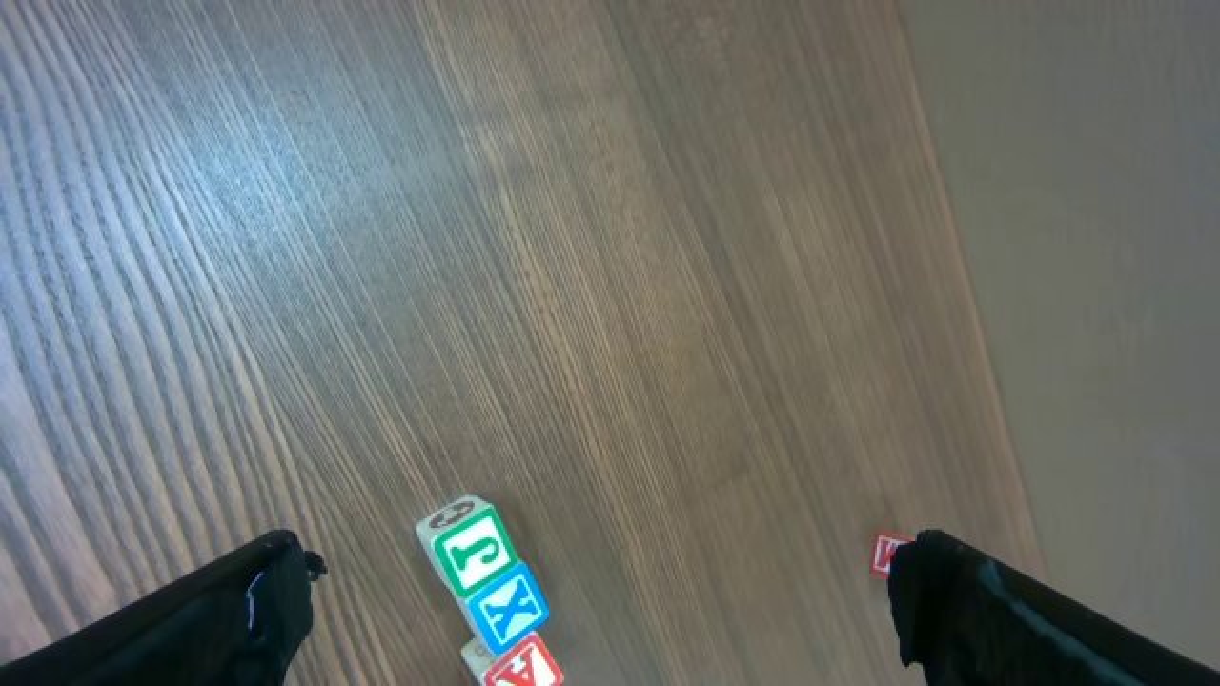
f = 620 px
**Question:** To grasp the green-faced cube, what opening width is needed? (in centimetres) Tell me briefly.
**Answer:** In reality, the green-faced cube is 3.2 cm wide.

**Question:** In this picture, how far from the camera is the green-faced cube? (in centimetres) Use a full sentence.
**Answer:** The distance between the camera and the green-faced cube comes out to 25.8 cm.

